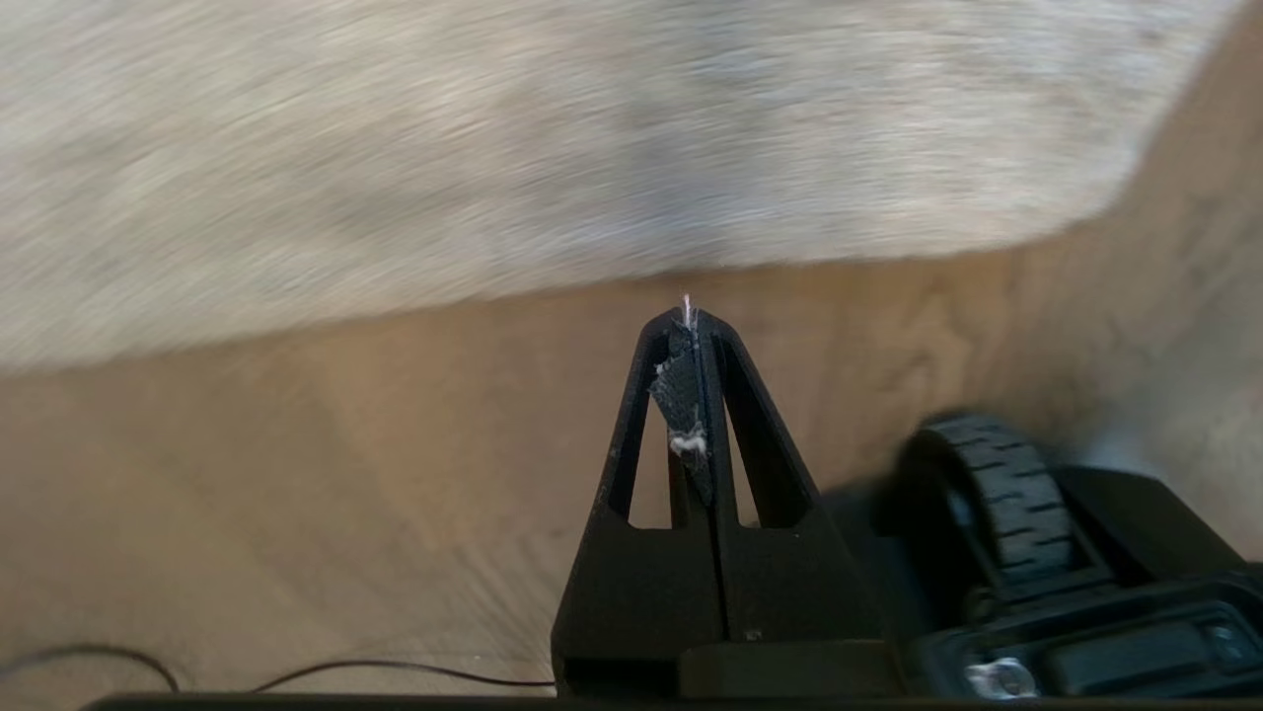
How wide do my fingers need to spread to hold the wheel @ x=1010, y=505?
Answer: Approximately 2.8 inches
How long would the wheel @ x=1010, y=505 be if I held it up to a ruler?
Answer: Approximately 5.2 inches
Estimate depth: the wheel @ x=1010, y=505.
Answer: Approximately 17.9 inches
